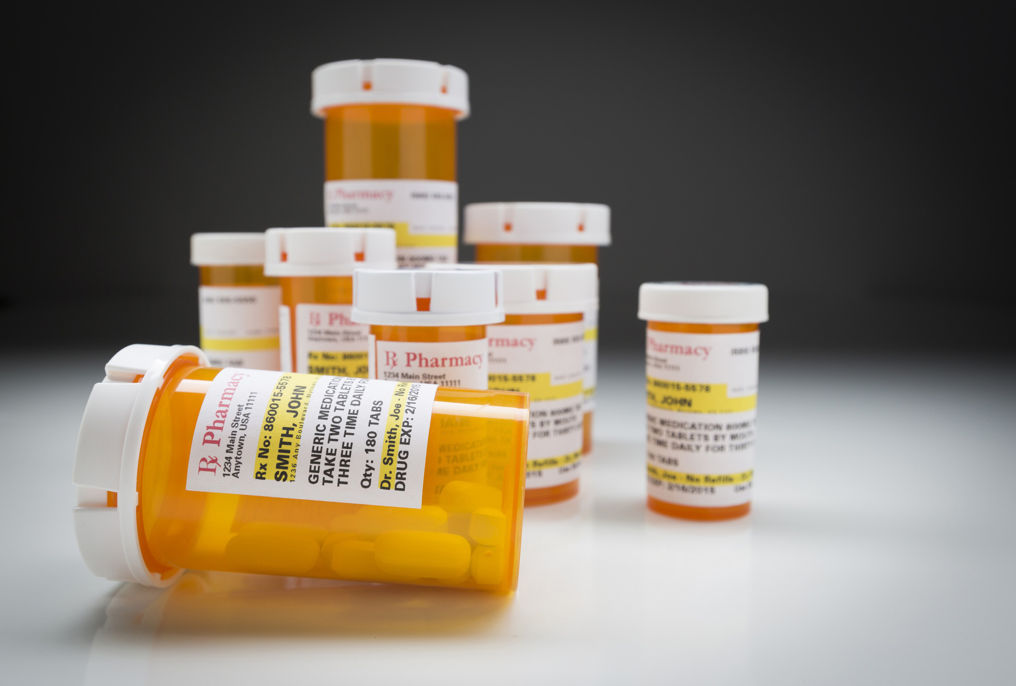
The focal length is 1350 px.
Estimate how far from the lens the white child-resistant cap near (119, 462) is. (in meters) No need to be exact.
Approximately 0.27 meters.

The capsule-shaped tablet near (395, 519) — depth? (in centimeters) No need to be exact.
Approximately 28 centimeters.

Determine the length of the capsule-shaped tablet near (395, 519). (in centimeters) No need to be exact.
Approximately 2 centimeters.

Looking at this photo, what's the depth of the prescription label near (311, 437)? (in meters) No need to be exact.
Approximately 0.28 meters.

